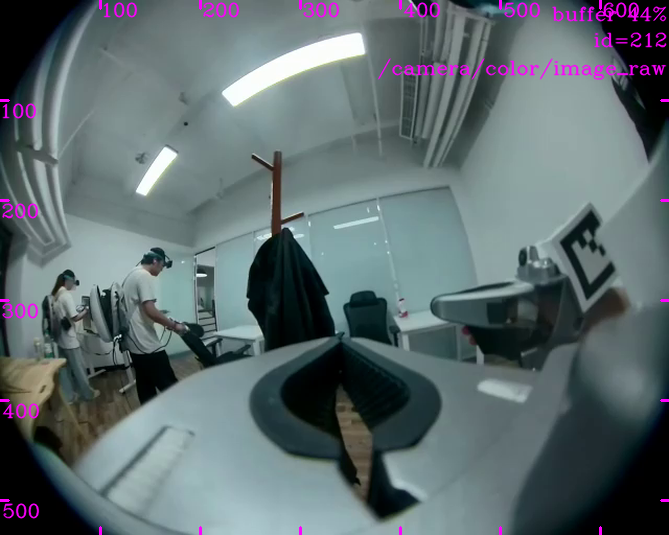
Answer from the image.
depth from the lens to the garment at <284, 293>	1.1 feet
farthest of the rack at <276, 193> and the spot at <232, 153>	the spot at <232, 153>
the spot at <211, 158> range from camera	6.4 feet
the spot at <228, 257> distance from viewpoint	9.1 feet
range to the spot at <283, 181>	8.7 feet
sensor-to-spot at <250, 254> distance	8.7 feet
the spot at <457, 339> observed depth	5.6 feet
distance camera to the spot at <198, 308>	10.3 feet
